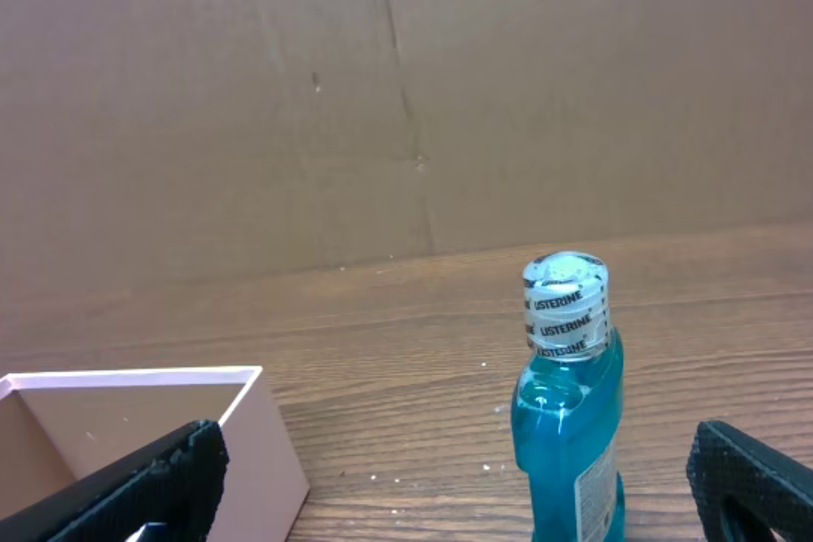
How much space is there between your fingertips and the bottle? The gap is 91 mm.
